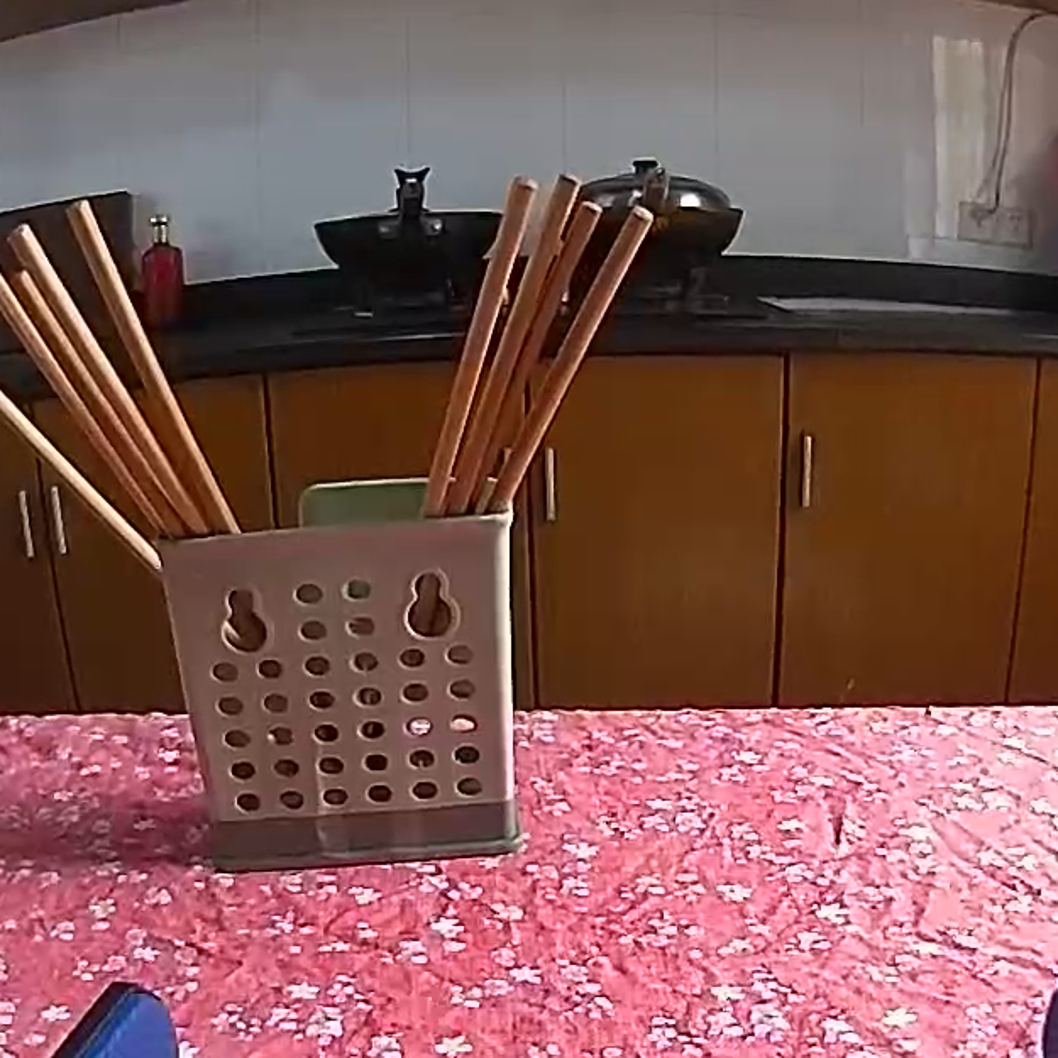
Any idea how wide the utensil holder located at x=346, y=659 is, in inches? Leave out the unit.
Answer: 5.1
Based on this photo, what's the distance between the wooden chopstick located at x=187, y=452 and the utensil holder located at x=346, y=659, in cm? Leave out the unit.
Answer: 9.9
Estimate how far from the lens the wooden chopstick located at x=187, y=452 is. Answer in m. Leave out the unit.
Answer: 0.333
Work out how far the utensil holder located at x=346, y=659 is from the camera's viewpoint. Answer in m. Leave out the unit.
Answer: 0.385
